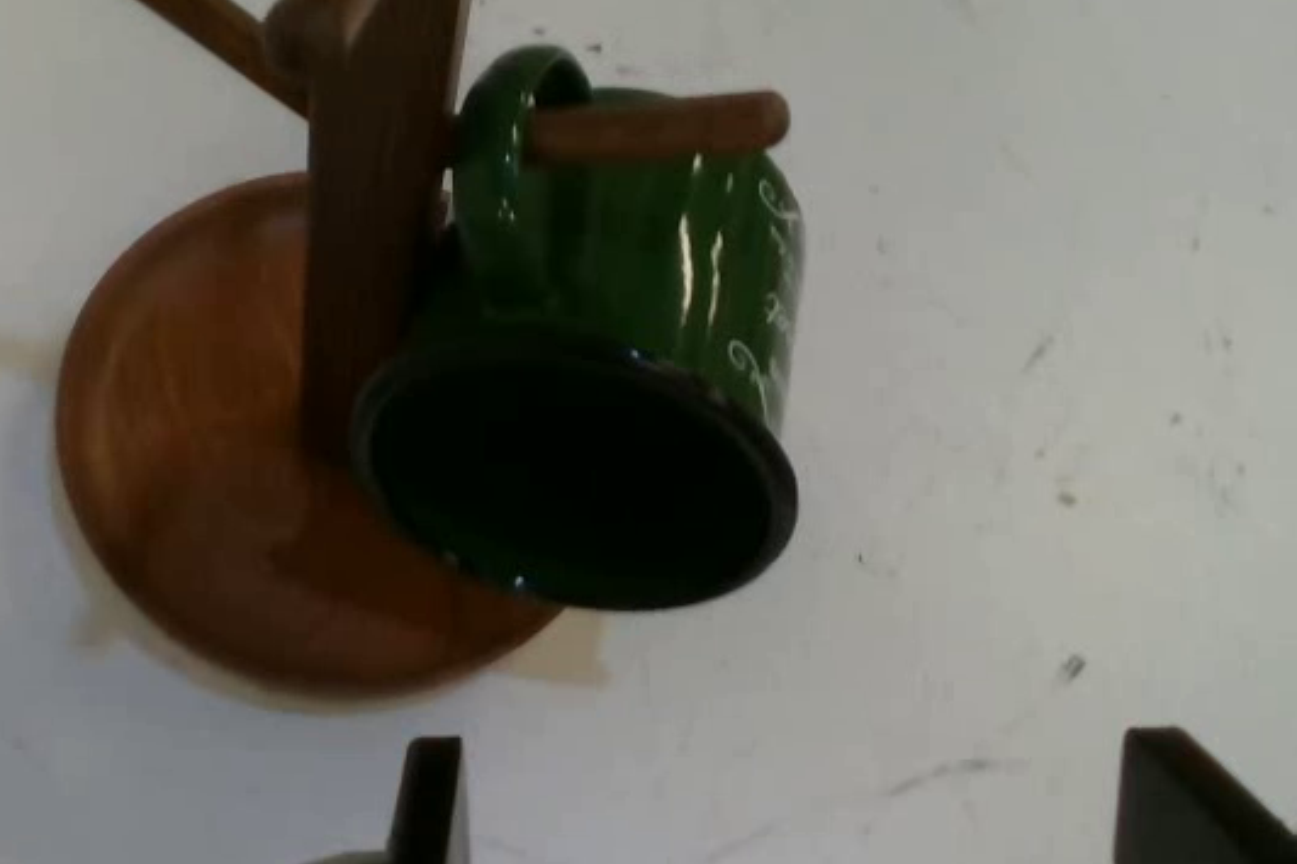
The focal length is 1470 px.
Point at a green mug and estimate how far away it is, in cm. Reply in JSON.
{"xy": [570, 427], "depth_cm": 32.5}
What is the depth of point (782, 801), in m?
0.375
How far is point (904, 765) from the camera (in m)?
0.383
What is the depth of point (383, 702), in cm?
37.1
